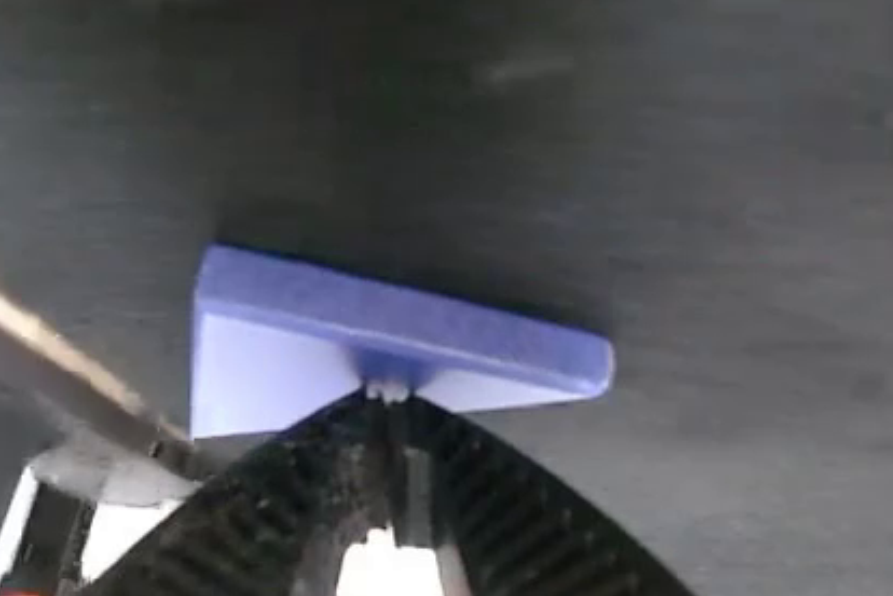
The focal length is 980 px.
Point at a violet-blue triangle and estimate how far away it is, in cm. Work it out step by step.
Position in the image: (346, 342)
Edge pixels: (193, 341), (609, 341)
Apparent size = 609 - 193 = 416 px
Physical size ~ 4.6 cm
Distance = focal length * physical size / apparent size = 980 * 4.6 / 416 = 10.8 cm
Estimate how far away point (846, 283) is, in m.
0.093
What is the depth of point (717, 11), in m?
0.065
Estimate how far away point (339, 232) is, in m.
0.096
